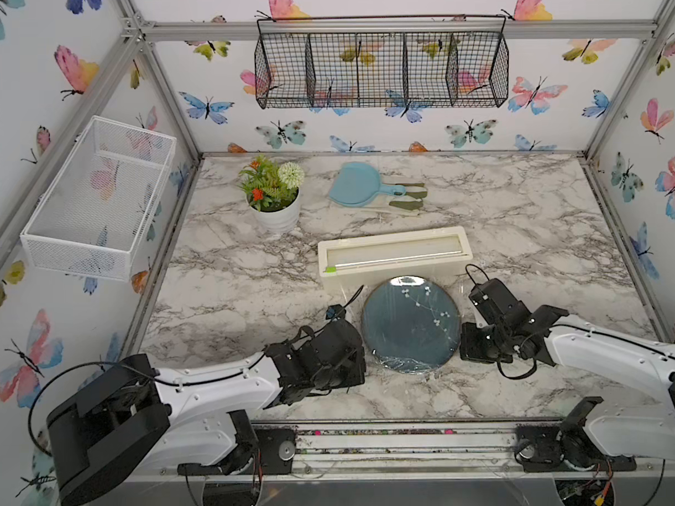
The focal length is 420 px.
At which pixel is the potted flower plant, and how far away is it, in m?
(272, 191), 0.904 m
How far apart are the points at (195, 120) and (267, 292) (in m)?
0.547
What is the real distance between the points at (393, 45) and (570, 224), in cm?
63.4
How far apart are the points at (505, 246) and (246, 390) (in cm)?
70.1
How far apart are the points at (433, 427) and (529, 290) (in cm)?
37.7
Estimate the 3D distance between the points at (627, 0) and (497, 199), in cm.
53.9
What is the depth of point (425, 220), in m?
1.083
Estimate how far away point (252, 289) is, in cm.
96.2
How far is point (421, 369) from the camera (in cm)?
82.0
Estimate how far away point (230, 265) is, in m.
1.002
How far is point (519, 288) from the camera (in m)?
0.965
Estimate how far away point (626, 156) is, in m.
1.119
